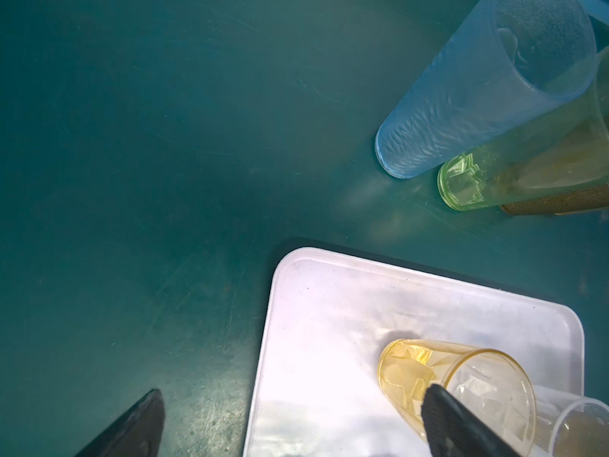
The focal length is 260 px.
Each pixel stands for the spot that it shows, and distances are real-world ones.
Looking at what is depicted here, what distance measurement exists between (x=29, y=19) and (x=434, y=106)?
1.109 feet

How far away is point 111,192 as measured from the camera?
0.211 metres

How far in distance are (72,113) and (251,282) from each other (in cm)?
20.1

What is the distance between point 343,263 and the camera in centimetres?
25.3

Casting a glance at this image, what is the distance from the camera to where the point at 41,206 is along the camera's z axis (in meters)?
0.196

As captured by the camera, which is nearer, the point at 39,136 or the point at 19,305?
the point at 19,305

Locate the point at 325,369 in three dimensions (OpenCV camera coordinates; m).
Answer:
(0.019, 0.124, 0.231)

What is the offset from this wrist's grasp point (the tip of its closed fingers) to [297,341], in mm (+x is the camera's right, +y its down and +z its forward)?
(-1, 39, 139)

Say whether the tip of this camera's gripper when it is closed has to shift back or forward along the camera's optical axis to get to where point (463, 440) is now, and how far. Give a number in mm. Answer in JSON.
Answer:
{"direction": "back", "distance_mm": 21}

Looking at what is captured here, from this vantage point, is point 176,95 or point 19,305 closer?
point 19,305

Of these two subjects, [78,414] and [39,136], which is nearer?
[78,414]

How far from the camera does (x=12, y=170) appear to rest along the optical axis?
19.5cm

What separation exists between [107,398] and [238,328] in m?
0.109

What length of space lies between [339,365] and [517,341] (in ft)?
0.726

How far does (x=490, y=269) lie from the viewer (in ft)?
1.009

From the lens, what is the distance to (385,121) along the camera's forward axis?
0.908 feet

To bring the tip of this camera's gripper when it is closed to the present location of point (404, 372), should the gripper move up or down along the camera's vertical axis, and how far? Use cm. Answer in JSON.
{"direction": "down", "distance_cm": 5.2}

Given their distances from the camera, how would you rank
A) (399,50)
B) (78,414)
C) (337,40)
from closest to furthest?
(78,414) → (337,40) → (399,50)

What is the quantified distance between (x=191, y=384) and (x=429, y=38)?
440 mm

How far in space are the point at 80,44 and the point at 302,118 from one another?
0.203 meters

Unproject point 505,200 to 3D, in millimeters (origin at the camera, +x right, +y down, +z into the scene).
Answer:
(189, -23, 253)

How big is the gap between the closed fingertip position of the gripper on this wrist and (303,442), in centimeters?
17.3

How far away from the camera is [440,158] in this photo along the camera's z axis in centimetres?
24.3

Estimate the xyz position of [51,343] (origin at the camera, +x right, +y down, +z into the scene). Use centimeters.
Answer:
(-19.5, 8.2, 18.0)

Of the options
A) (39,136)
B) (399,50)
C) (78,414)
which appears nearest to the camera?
(78,414)

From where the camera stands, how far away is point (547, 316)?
12.39 inches

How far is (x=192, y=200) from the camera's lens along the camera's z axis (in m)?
0.228
